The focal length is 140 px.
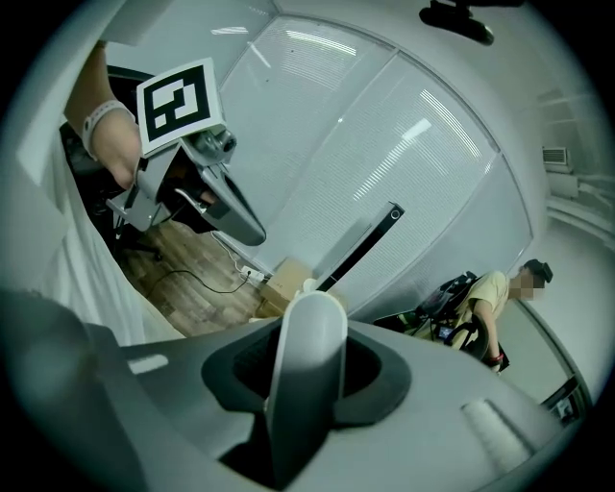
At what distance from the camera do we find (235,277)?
1.254 metres

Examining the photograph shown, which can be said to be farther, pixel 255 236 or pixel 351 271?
pixel 351 271

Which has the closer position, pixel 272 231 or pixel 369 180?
pixel 369 180

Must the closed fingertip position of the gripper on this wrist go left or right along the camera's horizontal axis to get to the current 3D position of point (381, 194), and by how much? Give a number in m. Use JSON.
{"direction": "right", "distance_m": 0.552}

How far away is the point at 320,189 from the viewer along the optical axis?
105.4 centimetres

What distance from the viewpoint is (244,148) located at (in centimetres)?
101.8

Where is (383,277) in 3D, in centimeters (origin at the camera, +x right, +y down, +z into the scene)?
(69.5, 27.1, 121.9)

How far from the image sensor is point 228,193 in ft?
0.415

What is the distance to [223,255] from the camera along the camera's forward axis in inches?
52.78

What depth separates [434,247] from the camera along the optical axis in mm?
1007

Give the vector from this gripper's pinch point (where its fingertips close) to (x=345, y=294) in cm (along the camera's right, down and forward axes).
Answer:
(38.2, 41.3, 126.6)

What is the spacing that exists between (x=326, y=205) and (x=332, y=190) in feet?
0.396

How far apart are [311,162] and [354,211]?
0.487m

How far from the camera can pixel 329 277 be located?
38.04 inches

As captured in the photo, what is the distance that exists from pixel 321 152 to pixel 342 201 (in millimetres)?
395

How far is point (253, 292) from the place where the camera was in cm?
125.1

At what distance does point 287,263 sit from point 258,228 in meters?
1.058

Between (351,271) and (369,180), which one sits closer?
(369,180)

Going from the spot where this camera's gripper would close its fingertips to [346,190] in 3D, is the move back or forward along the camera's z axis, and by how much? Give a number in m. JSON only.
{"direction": "forward", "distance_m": 0.912}

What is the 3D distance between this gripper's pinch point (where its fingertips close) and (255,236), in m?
0.105

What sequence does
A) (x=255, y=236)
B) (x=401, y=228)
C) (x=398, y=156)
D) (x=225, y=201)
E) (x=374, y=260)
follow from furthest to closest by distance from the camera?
1. (x=374, y=260)
2. (x=401, y=228)
3. (x=398, y=156)
4. (x=255, y=236)
5. (x=225, y=201)

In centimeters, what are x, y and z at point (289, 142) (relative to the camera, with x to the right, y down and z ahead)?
(-13.3, -78.7, 95.0)

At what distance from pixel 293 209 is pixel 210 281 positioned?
0.921 metres

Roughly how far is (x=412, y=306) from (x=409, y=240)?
2.447ft

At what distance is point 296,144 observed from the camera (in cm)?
94.9

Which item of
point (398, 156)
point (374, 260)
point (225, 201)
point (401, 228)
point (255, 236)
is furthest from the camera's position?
point (374, 260)

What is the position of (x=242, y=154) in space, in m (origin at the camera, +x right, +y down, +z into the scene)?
(-0.544, -0.784, 1.041)
